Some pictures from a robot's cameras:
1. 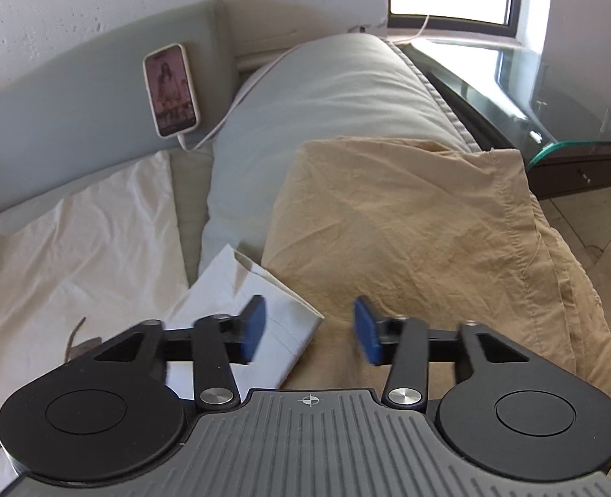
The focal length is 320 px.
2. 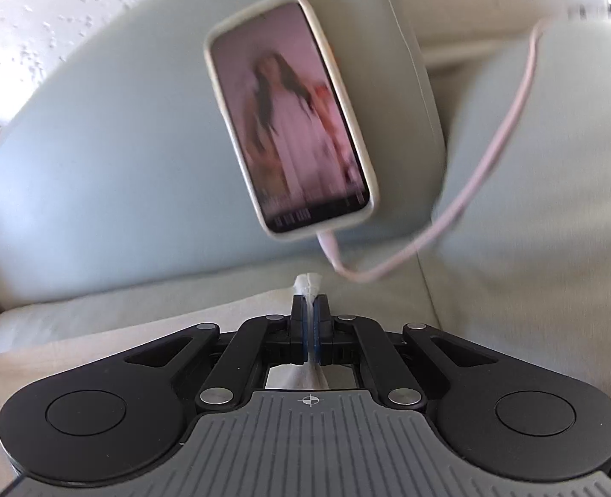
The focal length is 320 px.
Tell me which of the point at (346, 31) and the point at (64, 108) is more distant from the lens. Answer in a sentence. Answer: That's the point at (64, 108).
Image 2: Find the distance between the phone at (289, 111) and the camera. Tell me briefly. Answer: Maybe 18.0cm.
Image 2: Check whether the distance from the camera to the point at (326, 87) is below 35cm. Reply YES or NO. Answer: YES
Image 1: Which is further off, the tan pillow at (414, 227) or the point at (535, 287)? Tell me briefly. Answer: Probably the tan pillow at (414, 227).
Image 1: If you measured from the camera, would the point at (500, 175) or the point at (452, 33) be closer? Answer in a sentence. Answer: The point at (500, 175) sits closer.
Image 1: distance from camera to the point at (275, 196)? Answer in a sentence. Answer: It's 28.8cm away.
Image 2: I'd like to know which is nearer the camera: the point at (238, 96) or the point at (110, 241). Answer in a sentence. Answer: The closer one is the point at (238, 96).
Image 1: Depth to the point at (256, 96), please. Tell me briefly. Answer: Roughly 43.2cm.
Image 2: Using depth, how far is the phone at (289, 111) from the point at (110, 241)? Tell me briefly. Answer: Looks like 21.7cm.
